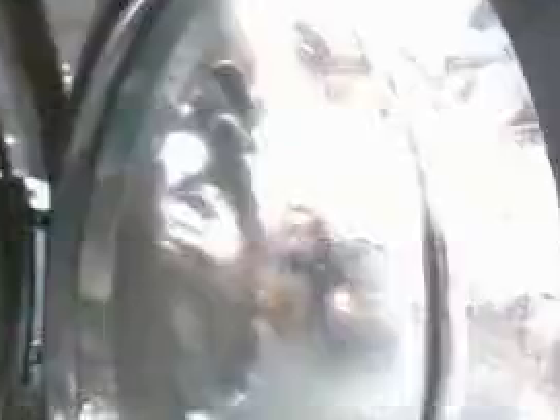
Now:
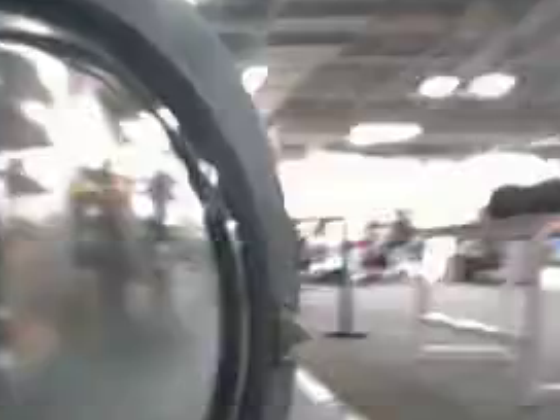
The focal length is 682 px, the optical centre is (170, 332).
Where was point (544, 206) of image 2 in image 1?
out of view
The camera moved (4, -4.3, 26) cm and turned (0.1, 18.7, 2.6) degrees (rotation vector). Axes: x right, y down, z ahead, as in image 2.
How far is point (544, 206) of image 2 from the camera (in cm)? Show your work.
Match in image 1: out of view, so can't triangulate
Depth by eye ≈ 267.6 cm
